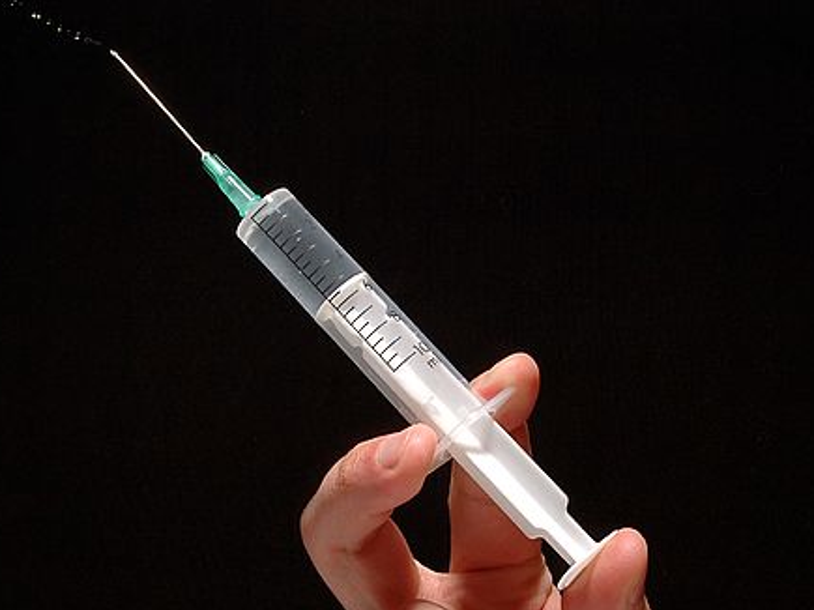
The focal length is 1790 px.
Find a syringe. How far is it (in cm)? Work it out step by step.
Pixel: (393, 356)
Edges: (113, 53), (588, 558)
Apparent size = √((588 − 113)² + (558 − 53)²) = 693 px
Actual size ≈ 15.5 cm
Depth = focal length × actual size / apparent size = 1790 × 15.5 / 693 = 40.0 cm
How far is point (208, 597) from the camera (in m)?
0.56
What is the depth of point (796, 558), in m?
0.56
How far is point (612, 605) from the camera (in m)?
0.38
